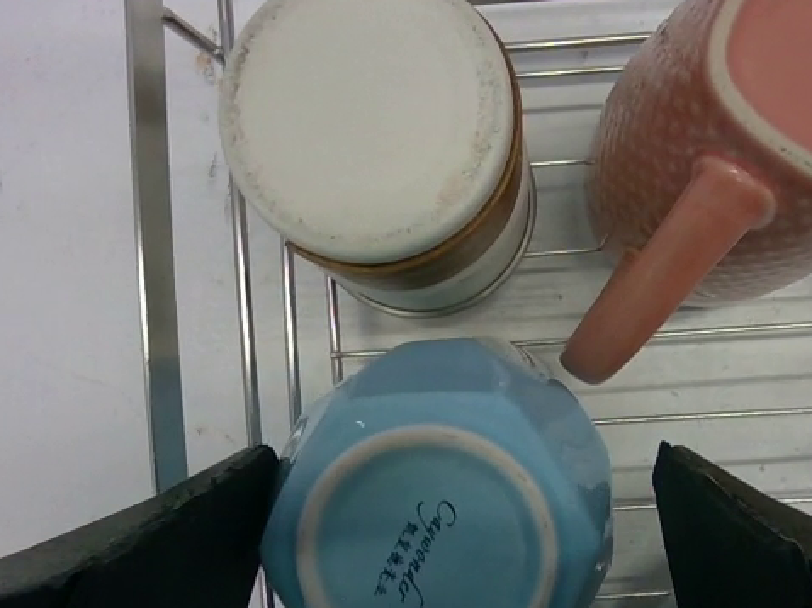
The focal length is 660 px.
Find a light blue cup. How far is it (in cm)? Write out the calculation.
Position in the image: (439, 542)
Opposite edges: (261, 553), (609, 492)
Span in pixels = √((609 - 261)² + (553 - 492)²) = 353 px
Actual span ≈ 6.7 cm
Depth = focal length × actual span / span in pixels = 660 × 6.7 / 353 = 12.5 cm
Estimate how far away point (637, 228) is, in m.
0.164
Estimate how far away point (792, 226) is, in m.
0.132
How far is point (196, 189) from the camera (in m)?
0.252
